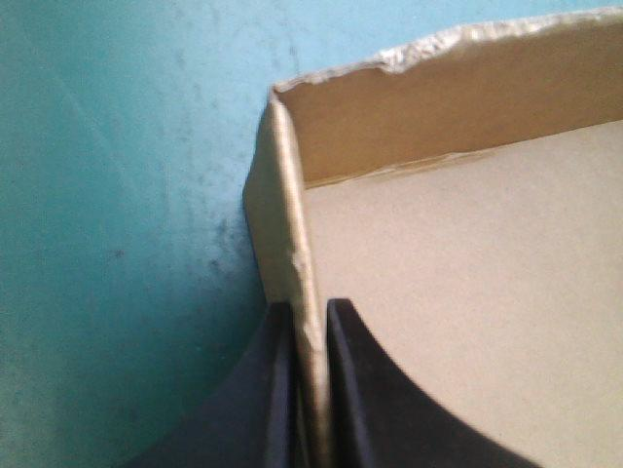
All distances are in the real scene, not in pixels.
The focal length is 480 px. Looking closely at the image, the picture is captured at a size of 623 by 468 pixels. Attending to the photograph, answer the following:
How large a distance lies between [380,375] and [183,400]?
113 millimetres

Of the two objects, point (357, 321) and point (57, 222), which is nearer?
point (357, 321)

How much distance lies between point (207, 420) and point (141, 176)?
127 mm

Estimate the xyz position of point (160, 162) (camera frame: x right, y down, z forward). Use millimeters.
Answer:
(-55, -18, 182)

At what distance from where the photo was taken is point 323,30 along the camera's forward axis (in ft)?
0.667

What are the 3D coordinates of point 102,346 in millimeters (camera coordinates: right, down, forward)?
(-71, 48, 169)

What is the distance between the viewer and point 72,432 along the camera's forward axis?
165 mm

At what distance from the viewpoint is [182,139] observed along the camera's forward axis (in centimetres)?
18.5

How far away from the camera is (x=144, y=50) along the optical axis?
18.7 cm

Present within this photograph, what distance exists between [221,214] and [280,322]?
0.288 ft

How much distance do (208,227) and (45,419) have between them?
3.30 inches

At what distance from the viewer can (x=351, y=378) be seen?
0.266 feet

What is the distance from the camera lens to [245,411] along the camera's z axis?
72mm

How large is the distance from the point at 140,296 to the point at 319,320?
0.100m

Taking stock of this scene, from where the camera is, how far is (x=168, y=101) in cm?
18.6

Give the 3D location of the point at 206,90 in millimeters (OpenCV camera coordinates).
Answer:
(-39, -47, 189)

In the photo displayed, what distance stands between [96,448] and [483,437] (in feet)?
0.484

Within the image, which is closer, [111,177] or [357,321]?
[357,321]

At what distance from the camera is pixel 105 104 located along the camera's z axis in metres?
0.181

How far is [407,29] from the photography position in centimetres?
21.1

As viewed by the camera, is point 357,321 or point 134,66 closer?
point 357,321
